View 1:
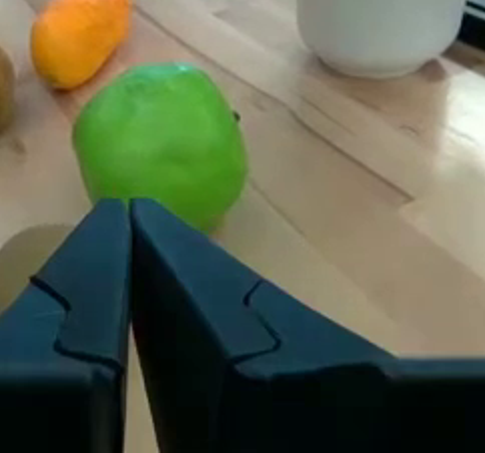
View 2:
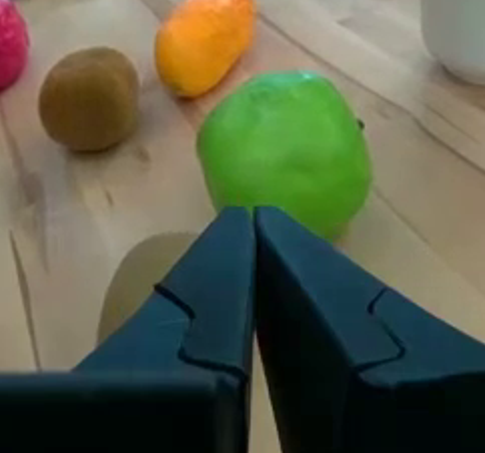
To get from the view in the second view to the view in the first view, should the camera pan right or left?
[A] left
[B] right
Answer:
[B]
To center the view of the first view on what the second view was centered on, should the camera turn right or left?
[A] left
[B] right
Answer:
[A]
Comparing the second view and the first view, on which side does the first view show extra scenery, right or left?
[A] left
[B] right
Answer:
[B]
